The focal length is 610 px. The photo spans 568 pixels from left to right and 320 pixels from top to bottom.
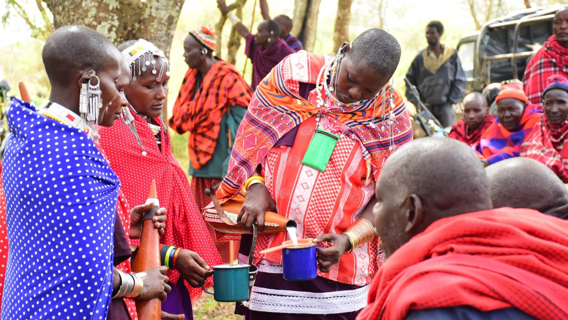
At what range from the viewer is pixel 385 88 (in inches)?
126

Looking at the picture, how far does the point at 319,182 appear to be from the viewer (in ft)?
10.2

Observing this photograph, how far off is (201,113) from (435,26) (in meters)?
5.13

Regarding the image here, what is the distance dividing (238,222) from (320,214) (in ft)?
1.38

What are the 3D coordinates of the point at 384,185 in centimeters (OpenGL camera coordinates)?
(31, -8, -186)

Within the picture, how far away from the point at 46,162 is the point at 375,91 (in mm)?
1667

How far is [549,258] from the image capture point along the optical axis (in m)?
1.66

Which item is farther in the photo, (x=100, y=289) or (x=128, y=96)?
(x=128, y=96)

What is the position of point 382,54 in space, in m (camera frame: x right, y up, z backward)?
(0.48, 0.52, -2.97)

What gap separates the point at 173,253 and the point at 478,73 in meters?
10.8

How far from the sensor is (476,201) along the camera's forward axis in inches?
69.7

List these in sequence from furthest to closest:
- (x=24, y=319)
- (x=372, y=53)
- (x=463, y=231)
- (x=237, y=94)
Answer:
(x=237, y=94) → (x=372, y=53) → (x=24, y=319) → (x=463, y=231)

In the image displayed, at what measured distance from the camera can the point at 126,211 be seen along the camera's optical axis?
2.40 meters

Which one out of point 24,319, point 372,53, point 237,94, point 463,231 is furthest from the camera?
point 237,94

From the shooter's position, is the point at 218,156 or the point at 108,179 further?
the point at 218,156

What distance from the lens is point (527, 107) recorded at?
7.21 meters

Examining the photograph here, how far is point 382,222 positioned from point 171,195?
144 centimetres

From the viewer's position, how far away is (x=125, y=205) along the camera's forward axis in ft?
7.86

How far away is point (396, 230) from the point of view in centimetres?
186

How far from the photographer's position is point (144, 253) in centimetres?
254

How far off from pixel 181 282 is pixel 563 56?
6058 millimetres

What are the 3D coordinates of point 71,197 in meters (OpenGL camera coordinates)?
(-0.71, -0.12, -2.02)

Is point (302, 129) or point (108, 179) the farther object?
point (302, 129)
